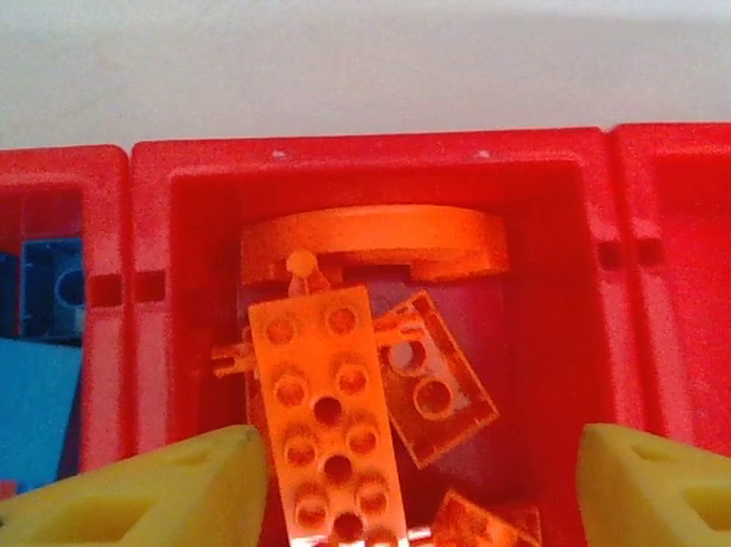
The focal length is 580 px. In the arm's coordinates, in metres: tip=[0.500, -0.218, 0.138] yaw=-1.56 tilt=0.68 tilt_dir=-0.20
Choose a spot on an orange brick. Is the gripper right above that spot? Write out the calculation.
Orange brick: at (314, 340)
Where the gripper would land: (380, 418)
Offset right in the picture ≈ -0.019 m
Offset up in the picture ≈ 0.022 m
Picture right, in the arm's axes = (cos(yaw), sin(yaw)) = (cos(-1.56), sin(-1.56)) = (0.011, -1.000)
Picture up, in the arm's axes = (-sin(yaw), cos(yaw)) = (1.000, 0.011)
Move = offset right × picture right + offset up × picture up = -0.019 × (0.011, -1.000) + 0.022 × (1.000, 0.011) = (0.022, 0.019) m
Target = tip + move = (0.500, -0.218) + (0.022, 0.019) = (0.522, -0.199) m
Length of the move = √(0.022² + 0.019²) = 0.029 m
Lined up (within 0.02 m)? 0.029 ≥ 0.02, so no
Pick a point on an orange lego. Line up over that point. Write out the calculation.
Orange lego: at (444, 241)
Where the gripper would land: (380, 418)
Offset right in the picture ≈ 0.020 m
Offset up in the picture ≈ 0.052 m
Picture right, in the arm's axes = (cos(yaw), sin(yaw)) = (cos(-1.56), sin(-1.56)) = (0.011, -1.000)
Picture up, in the arm's axes = (-sin(yaw), cos(yaw)) = (1.000, 0.011)
Move = offset right × picture right + offset up × picture up = 0.020 × (0.011, -1.000) + 0.052 × (1.000, 0.011) = (0.052, -0.019) m
Target = tip + move = (0.500, -0.218) + (0.052, -0.019) = (0.552, -0.237) m
Length of the move = √(0.052² + (-0.019)²) = 0.055 m
Lined up to begin with (within 0.02 m)? 0.055 ≥ 0.02, so no
